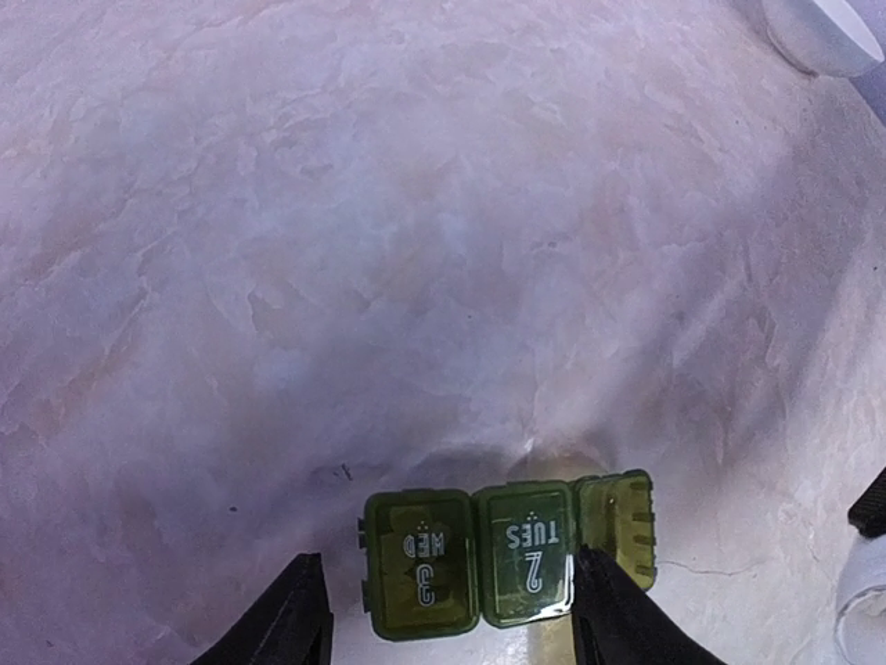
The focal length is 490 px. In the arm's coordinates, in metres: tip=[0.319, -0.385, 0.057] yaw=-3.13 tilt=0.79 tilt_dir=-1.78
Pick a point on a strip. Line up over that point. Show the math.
Strip: at (472, 554)
Going straight down, the gripper lands at: (431, 559)
Error right in the picture: about 0.011 m
Error up in the picture: about 0.001 m
Picture right, in the arm's axes = (cos(yaw), sin(yaw)) = (cos(-3.13), sin(-3.13)) = (-1.000, -0.012)
Picture up, in the arm's axes = (-sin(yaw), cos(yaw)) = (0.012, -1.000)
Move = error right * picture right + error up * picture up = 0.011 * (-1.000, -0.012) + 0.001 * (0.012, -1.000) = (-0.011, -0.001) m
Goal = tip + move = (0.319, -0.385) + (-0.011, -0.001) = (0.308, -0.386) m
Distance to move = sqrt((-0.011)^2 + (-0.001)^2) = 0.011 m
Already lined up (within 0.02 m)? 0.011 < 0.02, so yes
